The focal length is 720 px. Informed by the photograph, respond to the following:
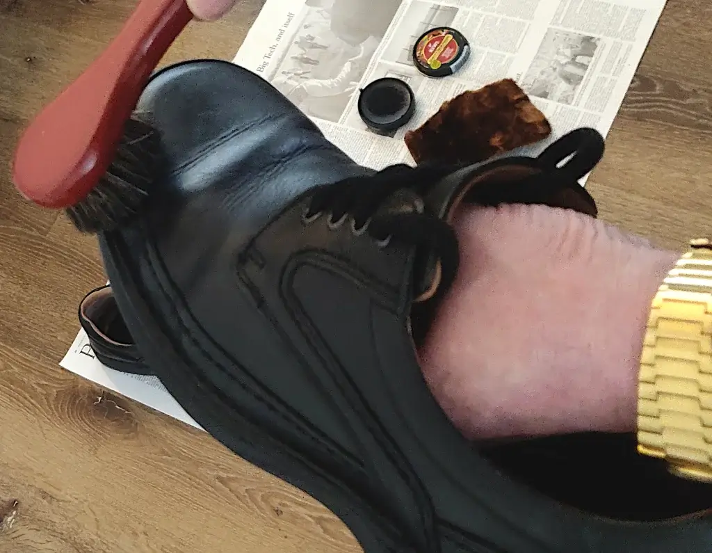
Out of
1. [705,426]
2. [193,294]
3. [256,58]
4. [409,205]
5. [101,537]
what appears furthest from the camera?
[256,58]

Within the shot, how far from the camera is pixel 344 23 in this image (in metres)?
0.78

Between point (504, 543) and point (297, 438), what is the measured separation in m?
0.17

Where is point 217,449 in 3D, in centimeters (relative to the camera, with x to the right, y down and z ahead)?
(-13, 16, 66)

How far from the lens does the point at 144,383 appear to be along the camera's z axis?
0.68 m

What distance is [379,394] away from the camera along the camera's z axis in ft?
1.44

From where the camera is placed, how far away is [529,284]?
1.43ft

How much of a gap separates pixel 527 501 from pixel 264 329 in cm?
22

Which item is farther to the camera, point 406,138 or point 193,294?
point 406,138

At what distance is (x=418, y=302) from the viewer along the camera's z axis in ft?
1.50

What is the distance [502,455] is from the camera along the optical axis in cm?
43

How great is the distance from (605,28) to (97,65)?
1.61 feet

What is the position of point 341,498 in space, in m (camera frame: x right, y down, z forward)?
(-0.01, 0.15, 0.48)

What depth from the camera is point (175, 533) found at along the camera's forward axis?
2.12 feet

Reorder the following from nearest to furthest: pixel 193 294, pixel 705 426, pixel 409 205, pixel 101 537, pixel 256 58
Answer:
pixel 705 426
pixel 409 205
pixel 193 294
pixel 101 537
pixel 256 58

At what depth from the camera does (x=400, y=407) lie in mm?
425

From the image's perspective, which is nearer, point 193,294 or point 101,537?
point 193,294

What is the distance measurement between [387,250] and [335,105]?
13.4 inches

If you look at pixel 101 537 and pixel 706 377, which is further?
pixel 101 537

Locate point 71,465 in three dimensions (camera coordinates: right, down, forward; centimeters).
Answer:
(-27, 18, 68)

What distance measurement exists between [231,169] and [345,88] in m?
0.23

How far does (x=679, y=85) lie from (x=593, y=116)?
89mm

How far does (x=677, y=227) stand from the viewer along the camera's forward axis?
0.65 m
